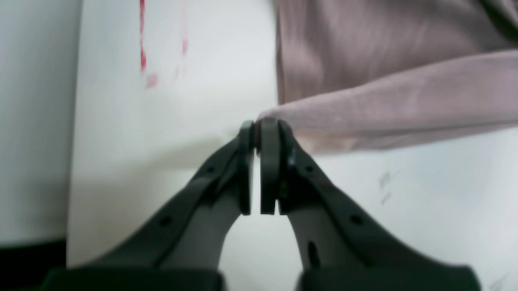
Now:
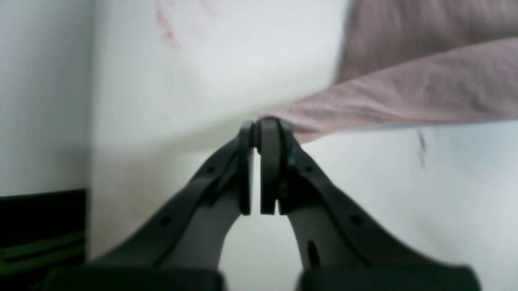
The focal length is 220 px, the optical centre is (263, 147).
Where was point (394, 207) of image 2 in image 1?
hidden
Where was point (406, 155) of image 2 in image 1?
[374, 196]
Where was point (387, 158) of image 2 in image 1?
[358, 199]
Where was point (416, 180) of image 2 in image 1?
[384, 218]
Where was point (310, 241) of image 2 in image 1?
on the gripper
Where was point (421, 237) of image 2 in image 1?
hidden
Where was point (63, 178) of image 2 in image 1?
[38, 228]
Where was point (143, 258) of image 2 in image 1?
on the gripper
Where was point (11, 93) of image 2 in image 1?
out of view
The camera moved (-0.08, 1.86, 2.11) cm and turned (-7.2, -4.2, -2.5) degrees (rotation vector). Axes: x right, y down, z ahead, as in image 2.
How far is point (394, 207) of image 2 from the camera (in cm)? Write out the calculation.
Same point in image 1: hidden, so can't triangulate
Estimated depth: about 18.3 cm
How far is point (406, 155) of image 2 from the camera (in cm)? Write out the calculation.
Same point in image 1: (374, 196)
Lens distortion: small
With the camera's turn undone = (374, 196) rotated by (7.2, 4.2, 2.5) degrees = (391, 174)
Parallax in y = 174 - 155 = 19 px
Pixels from centre = 174 - 147 = 27 px
Depth = (focal length * move down - pixels from centre * move ahead) / parallax = (220 * 1.86 - 27 * 2.11) / 19 = (409.2 - 56.97) / 19 = 352.23 / 19 = 18.5 cm
